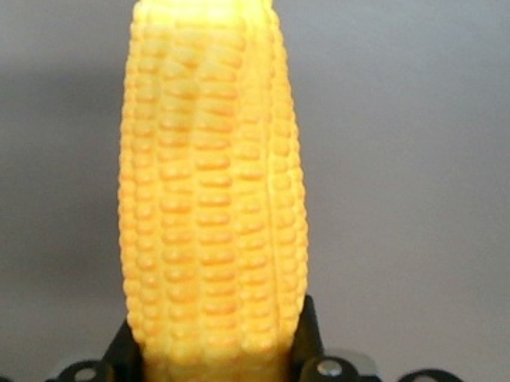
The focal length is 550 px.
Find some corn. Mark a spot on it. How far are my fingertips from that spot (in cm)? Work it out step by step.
Where the fingertips would meet: at (224, 321), depth ≈ 16.4 cm
Corn: at (211, 184), depth ≈ 14.2 cm
Forward = object depth - fingertip depth = 14.2 - 16.4 = -2.2 cm
Right of the fingertips ≈ -0.2 cm
Down from the fingertips ≈ -4.4 cm
Total distance = √(forward² + right² + down²) = √((-2.2)² + (-0.2)² + (-4.4)²) = 4.9 cm
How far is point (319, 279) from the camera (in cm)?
35.9
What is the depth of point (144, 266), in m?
0.15
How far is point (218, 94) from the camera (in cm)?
14.2
